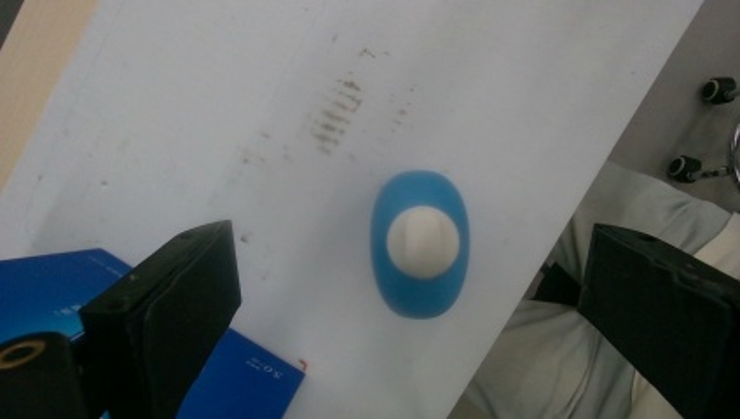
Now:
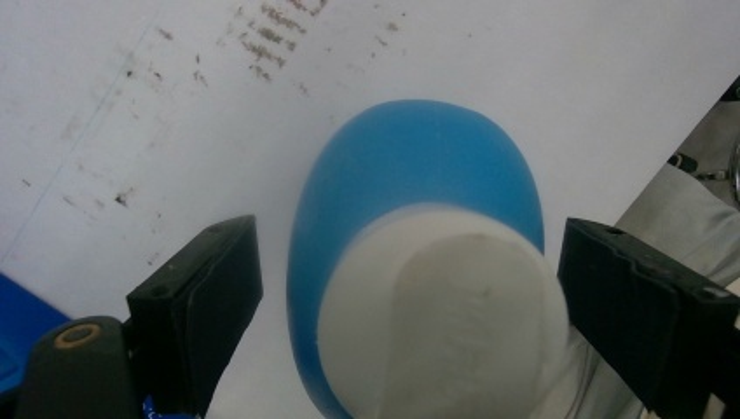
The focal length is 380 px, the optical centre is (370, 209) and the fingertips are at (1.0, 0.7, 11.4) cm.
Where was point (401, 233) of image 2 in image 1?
[402, 215]
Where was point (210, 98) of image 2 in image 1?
[294, 169]
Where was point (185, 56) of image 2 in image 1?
[278, 146]
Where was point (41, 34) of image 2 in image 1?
[194, 145]
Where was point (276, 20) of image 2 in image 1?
[331, 117]
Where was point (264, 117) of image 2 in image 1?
[329, 177]
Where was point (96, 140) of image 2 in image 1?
[227, 204]
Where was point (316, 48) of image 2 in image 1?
[357, 131]
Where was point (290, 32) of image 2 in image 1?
[340, 123]
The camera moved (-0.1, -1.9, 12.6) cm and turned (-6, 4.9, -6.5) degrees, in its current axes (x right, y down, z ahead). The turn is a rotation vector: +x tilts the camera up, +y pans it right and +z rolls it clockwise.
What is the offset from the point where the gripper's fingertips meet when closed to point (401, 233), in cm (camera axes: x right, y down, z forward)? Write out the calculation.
In image 1: (402, 215)
Lens distortion: small
Corrected for the turn = (402, 215) rotated by (6, -4.9, 6.5) degrees = (371, 177)
Disparity in y = 177 - 233 = -56 px
Pixels from centre = 177 - 209 = -32 px
Depth = (focal length × move down - pixels from centre × move ahead) / disparity = (380 × (-1.9) - (-32) × 12.6) / (-56) = (-722 - (-403.2)) / (-56) = -318.8 / (-56) = 5.7 cm
Right of the camera = (x - centre x) × depth / focal length = (401 - 370) × 5.7 / 380 = 0.5 cm
Down from the camera = (y - centre y) × depth / focal length = (233 - 209) × 5.7 / 380 = 0.4 cm
Offset = (right, down, depth) - fingertips = (0.5, 0.4, 5.7) - (1.0, 0.7, 11.4) = (-0.5, -0.3, -5.7) cm
If I closed now, would that point be between the fingertips? no
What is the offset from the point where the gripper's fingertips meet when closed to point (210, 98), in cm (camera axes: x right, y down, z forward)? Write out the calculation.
In image 1: (294, 169)
Lens distortion: small
Corrected for the turn = (294, 169) rotated by (6, -4.9, 6.5) degrees = (265, 116)
Disparity in x = 265 - 210 = 55 px
Pixels from centre = 265 - 370 = -105 px
Depth = (focal length × move right - pixels from centre × move ahead) / disparity = (380 × (-0.1) - (-105) × 12.6) / 55 = (-38 - (-1323)) / 55 = 1285 / 55 = 23.4 cm
Right of the camera = (x - centre x) × depth / focal length = (210 - 370) × 23.4 / 380 = -9.9 cm
Down from the camera = (y - centre y) × depth / focal length = (98 - 209) × 23.4 / 380 = -6.8 cm
Offset = (right, down, depth) - fingertips = (-9.9, -6.8, 23.4) - (1.0, 0.7, 11.4) = (-10.9, -7.5, 12.0) cm
If I closed now, would that point be between the fingertips? no
